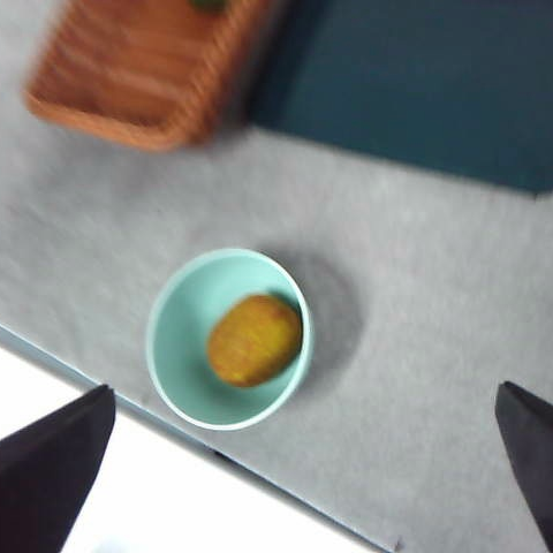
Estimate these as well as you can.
(1) which direction does the mint-green bowl located at (175, 347) need to go to line up with the gripper, right or left as seen in the picture?
Solution: Right
(2) The flat black tray located at (446, 81) stays put; if you carried the mint-green bowl located at (175, 347) there, would you move it right or left across the image?
Solution: Right
(3) Looking at the image, is the orange-brown fruit to the left or to the right of the gripper's fingertips?
Solution: Left
(4) In this photo, would you say the orange-brown fruit is down or up from the flat black tray located at (446, 81)?
Solution: Down
